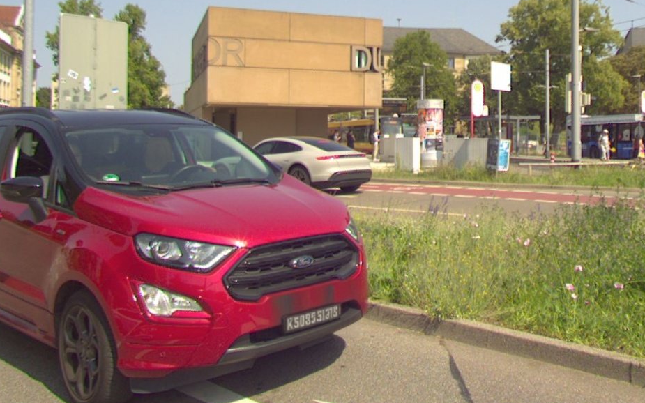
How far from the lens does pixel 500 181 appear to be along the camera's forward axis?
61.6 ft

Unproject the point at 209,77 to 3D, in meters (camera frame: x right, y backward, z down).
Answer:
(-5.51, -34.91, -5.95)

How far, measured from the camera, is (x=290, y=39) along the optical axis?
3571 centimetres

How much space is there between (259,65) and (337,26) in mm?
4552

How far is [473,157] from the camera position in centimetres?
2110

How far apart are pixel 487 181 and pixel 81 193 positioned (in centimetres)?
1626

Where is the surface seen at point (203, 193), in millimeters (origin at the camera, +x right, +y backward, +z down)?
(-682, -4227, -53)

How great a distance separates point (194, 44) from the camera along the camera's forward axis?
144 ft

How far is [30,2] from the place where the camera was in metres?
13.6

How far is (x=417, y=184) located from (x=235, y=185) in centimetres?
1622

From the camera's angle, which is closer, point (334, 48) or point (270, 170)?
point (270, 170)

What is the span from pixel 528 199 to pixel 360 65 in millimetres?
22771

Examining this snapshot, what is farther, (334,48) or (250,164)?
(334,48)

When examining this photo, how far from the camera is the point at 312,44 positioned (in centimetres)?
3595

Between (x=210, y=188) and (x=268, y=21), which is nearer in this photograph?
(x=210, y=188)

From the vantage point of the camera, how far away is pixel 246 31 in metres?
35.1

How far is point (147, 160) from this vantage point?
5.62 m

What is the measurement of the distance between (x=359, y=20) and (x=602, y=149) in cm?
1478

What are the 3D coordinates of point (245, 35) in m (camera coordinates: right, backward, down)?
(-3.84, -35.16, -8.08)

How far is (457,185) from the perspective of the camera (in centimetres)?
1935

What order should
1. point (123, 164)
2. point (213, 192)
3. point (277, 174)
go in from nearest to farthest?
point (213, 192) → point (277, 174) → point (123, 164)

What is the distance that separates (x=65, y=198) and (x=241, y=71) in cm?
3190

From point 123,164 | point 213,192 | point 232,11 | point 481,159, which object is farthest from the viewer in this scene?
point 232,11
